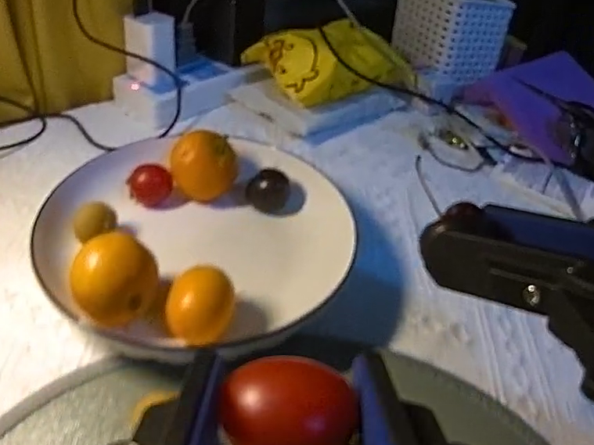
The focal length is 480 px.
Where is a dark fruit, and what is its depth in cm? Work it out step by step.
Position in the image: (269, 192)
Endpoints: (243, 191), (291, 191)
Span in the image = 291 − 243 = 48 px
True span ≈ 2.9 cm
Distance = focal length × true span ÷ span in the image = 480 × 2.9 ÷ 48 = 29.0 cm
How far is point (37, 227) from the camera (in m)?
0.236
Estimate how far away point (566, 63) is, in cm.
47.0
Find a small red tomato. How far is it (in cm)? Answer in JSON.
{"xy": [152, 184], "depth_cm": 28.2}
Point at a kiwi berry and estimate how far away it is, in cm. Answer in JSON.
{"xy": [95, 217], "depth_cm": 24.9}
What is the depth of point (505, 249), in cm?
12.2
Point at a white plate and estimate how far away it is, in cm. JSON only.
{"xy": [312, 243], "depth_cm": 27.6}
